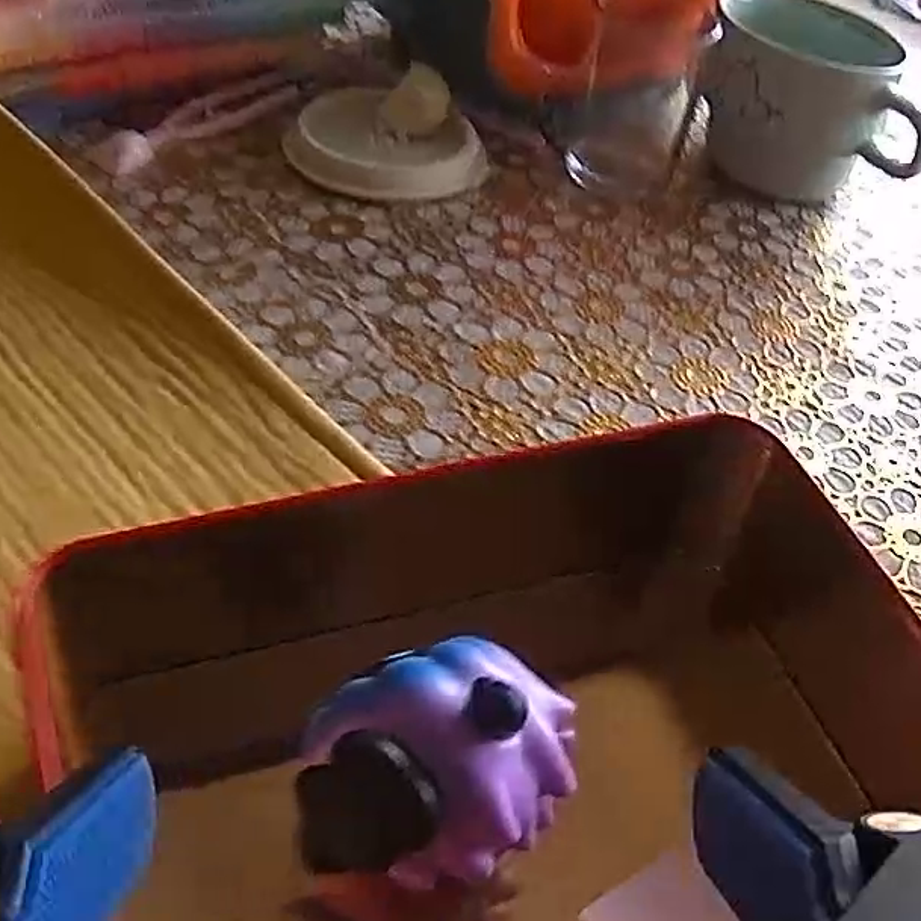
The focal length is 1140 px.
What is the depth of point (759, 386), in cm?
39.1
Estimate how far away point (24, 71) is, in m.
0.438
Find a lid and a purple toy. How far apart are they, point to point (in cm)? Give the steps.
Lid: pixel (341, 144), depth ≈ 45.8 cm
Purple toy: pixel (440, 758), depth ≈ 20.8 cm
Difference across the image ≈ 19.9 cm
Depth difference = 45.8 - 20.8 = 25.0 cm
Straight-line distance = √(difference across the image² + depth difference²) = √(19.9² + 25.0²) = 32.0 cm
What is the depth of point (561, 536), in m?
0.282
